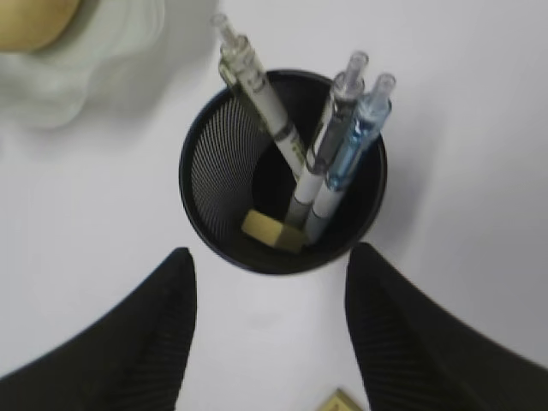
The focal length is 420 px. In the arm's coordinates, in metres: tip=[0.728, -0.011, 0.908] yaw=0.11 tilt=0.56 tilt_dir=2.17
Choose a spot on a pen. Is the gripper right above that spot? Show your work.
Pen: at (241, 68)
Spot straight below the gripper: (307, 257)
Offset right in the picture ≈ -0.016 m
Offset up in the picture ≈ 0.070 m
Picture right, in the arm's axes = (cos(yaw), sin(yaw)) = (cos(0.11), sin(0.11)) = (0.994, 0.110)
Picture up, in the arm's axes = (-sin(yaw), cos(yaw)) = (-0.110, 0.994)
Move = offset right × picture right + offset up × picture up = -0.016 × (0.994, 0.110) + 0.070 × (-0.110, 0.994) = (-0.024, 0.068) m
Goal = tip + move = (0.728, -0.011) + (-0.024, 0.068) = (0.704, 0.057) m
Distance to move = √((-0.024)² + 0.068²) = 0.072 m
Lined up (within 0.02 m)? 0.072 ≥ 0.02, so no
